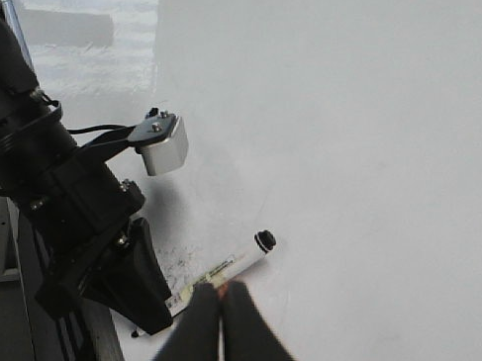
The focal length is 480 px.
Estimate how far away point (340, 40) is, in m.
0.435
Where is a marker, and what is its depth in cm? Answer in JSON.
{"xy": [253, 252], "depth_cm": 36.0}
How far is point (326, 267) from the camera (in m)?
0.337
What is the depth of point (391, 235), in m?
0.328
